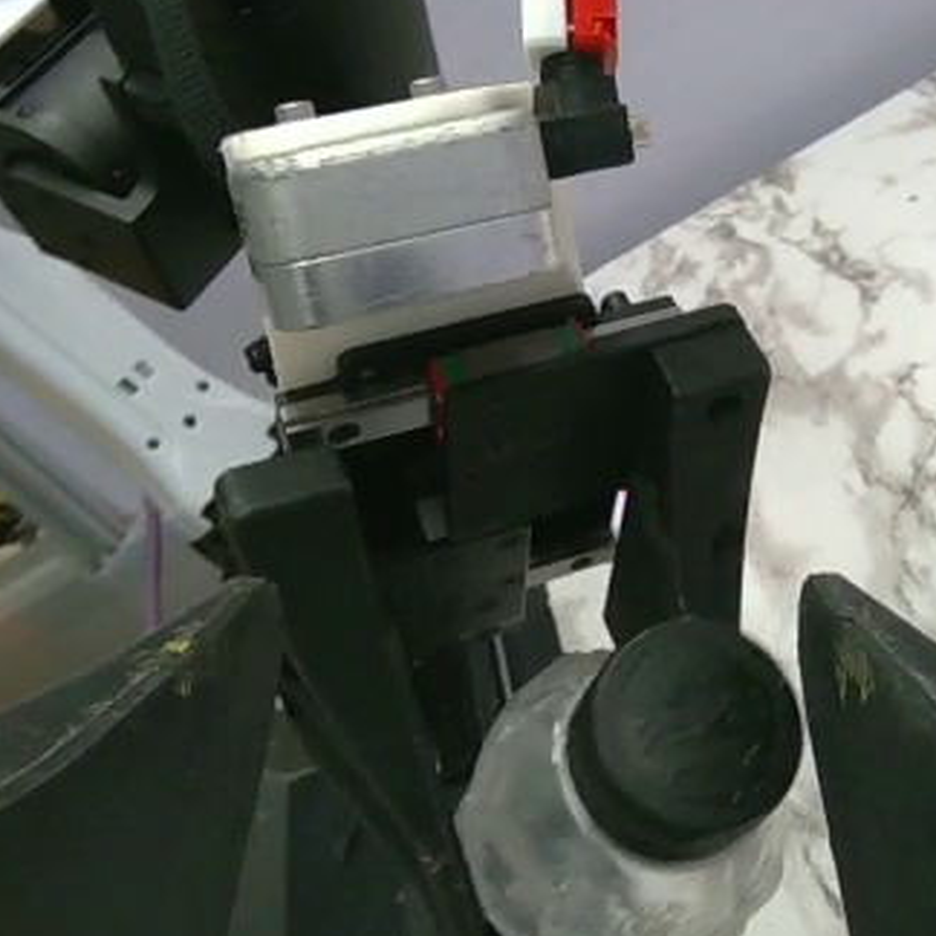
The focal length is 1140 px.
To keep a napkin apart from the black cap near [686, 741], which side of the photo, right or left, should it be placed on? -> left
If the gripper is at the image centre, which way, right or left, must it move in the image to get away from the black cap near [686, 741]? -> left
